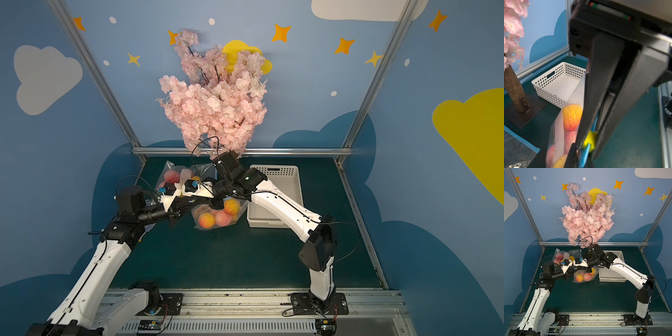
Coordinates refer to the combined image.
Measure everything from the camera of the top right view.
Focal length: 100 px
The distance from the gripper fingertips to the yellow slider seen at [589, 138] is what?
0.016 meters
